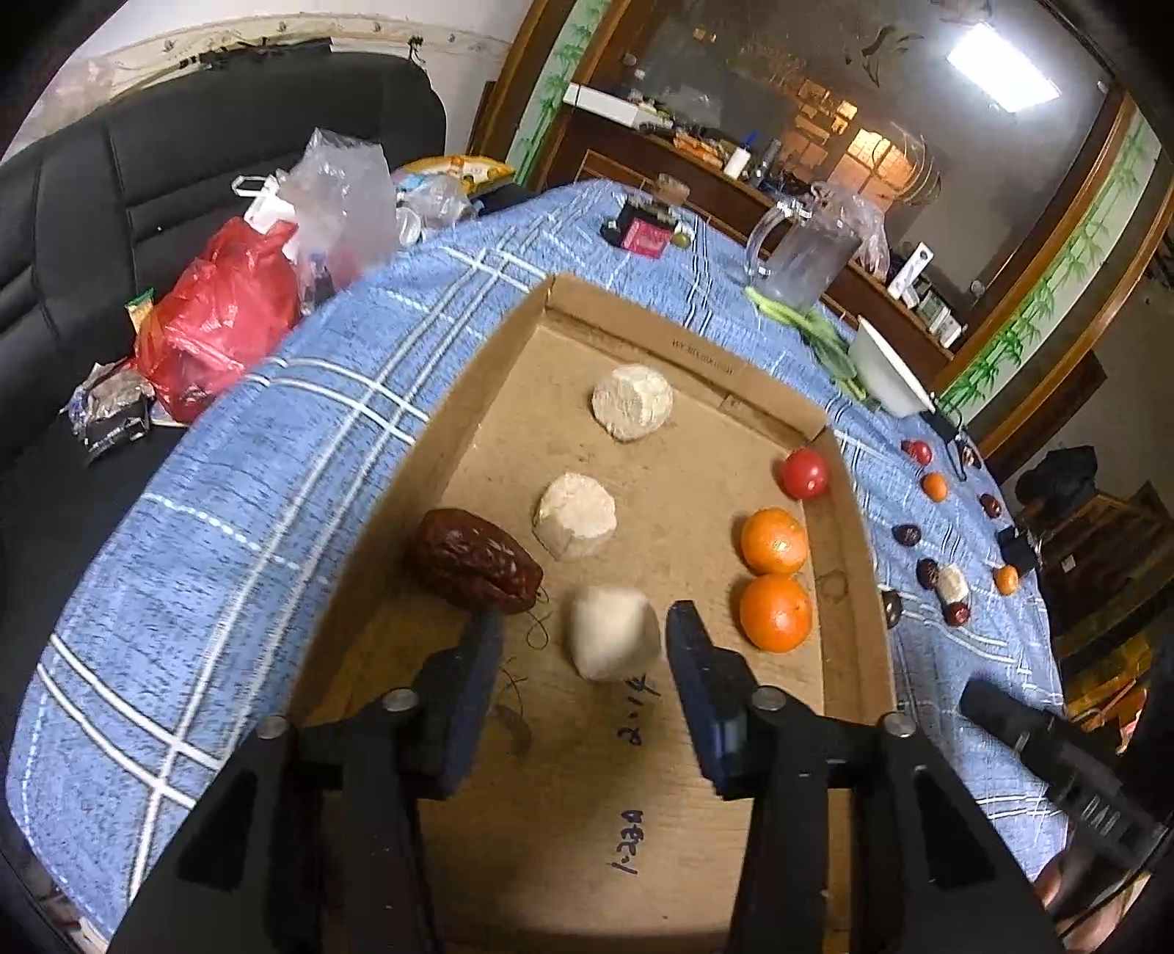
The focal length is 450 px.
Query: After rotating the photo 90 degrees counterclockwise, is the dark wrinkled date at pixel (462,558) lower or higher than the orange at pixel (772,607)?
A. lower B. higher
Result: A
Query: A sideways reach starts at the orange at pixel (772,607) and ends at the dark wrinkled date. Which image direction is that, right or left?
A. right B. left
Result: B
